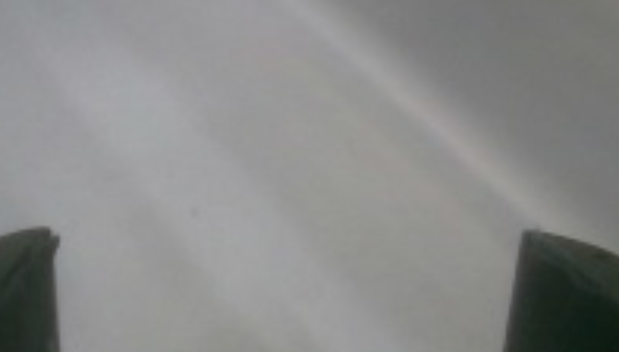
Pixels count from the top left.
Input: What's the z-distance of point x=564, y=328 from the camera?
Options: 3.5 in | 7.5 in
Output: 3.5 in
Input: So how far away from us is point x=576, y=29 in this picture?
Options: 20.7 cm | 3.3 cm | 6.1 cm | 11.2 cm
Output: 20.7 cm
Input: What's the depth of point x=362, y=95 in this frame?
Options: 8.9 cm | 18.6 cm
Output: 18.6 cm
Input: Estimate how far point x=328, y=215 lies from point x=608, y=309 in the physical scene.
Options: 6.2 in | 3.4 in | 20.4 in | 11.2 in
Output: 3.4 in
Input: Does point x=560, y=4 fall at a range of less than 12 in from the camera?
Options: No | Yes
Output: Yes
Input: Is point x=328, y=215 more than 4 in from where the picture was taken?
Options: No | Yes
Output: Yes
